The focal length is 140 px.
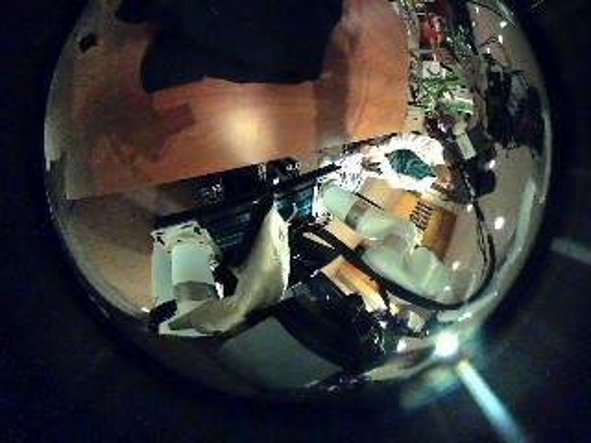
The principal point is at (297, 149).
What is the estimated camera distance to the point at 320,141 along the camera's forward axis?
12.60 inches

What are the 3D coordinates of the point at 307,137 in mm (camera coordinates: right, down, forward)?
(21, -25, 295)

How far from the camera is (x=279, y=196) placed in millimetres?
372

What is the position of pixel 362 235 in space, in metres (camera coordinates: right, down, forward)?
(0.180, 0.237, 0.324)

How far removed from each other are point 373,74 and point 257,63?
14.63 inches

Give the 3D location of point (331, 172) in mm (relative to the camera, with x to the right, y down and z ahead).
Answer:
(113, 77, 457)

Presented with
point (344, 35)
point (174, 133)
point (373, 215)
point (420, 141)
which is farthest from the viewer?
point (420, 141)

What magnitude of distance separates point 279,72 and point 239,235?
0.40 metres

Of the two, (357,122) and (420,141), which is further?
(420,141)

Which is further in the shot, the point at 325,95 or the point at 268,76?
the point at 325,95

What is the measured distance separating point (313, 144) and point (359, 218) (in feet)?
0.78

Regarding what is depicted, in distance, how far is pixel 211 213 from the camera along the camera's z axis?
27.1 cm

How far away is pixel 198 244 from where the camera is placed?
24.1cm

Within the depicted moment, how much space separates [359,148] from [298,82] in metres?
0.75

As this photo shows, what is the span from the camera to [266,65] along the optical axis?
194 millimetres

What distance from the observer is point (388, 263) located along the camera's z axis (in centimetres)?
19.7

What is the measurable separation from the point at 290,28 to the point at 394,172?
1195 millimetres

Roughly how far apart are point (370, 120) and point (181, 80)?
19.11 inches

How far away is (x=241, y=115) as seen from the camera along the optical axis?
20.6 cm

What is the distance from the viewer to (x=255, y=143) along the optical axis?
9.22 inches

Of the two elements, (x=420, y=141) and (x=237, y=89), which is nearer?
(x=237, y=89)

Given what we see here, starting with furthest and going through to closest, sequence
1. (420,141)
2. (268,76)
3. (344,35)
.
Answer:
(420,141) > (344,35) > (268,76)

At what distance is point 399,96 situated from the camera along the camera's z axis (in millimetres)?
535
